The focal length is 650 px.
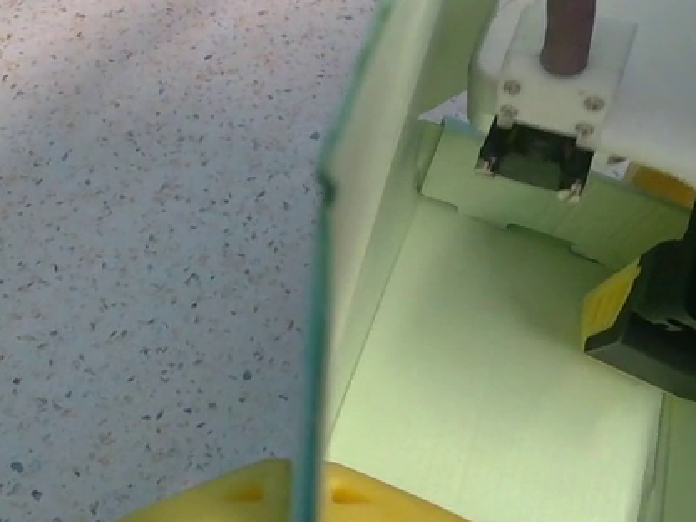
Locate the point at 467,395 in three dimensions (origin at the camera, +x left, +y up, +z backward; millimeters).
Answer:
(-39, -44, -216)

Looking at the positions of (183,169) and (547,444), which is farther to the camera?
(183,169)

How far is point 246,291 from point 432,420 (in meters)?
0.08

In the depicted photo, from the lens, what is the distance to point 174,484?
202 millimetres

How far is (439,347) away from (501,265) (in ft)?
0.13

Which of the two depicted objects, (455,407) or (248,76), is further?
(248,76)

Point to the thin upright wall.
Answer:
[399,174]

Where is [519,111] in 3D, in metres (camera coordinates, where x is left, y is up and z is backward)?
(-0.034, 0.030, -0.135)

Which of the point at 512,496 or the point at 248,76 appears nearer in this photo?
the point at 512,496

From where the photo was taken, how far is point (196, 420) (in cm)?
21.3

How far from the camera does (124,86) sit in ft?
0.95

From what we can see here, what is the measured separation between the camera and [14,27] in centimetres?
30.5

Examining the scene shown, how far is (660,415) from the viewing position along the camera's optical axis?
0.726ft

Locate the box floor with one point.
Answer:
(507, 394)

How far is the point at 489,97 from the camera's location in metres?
0.14

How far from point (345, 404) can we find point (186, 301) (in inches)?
2.78

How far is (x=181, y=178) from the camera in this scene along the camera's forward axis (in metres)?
0.26

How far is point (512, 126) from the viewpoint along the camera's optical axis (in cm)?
14.4

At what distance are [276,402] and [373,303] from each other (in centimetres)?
4.7
